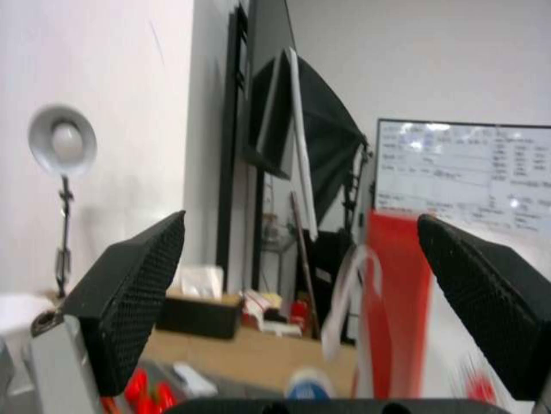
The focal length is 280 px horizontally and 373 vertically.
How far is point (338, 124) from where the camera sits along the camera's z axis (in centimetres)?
136.6

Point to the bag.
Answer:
[395,299]

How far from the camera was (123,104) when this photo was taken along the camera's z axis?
2.983 feet

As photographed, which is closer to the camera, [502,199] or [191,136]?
[191,136]

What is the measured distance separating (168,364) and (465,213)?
2.494 m

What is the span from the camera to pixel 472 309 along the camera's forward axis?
3.48 inches

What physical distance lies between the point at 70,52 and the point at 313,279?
7.605 ft

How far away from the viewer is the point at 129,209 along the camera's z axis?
0.913m

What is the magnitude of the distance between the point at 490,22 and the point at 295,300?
102.52 inches

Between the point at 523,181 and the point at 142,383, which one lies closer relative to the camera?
the point at 142,383

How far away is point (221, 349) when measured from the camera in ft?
2.363

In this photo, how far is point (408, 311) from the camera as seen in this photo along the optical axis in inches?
8.48

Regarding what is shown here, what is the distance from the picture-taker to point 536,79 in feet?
7.583

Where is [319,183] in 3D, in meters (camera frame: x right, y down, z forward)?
(0.208, -0.080, 1.339)

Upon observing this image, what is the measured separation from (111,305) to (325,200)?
1.308m

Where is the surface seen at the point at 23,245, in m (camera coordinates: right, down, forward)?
(-0.916, 0.107, 0.985)

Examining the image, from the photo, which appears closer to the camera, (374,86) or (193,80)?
(193,80)

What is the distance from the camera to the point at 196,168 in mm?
938
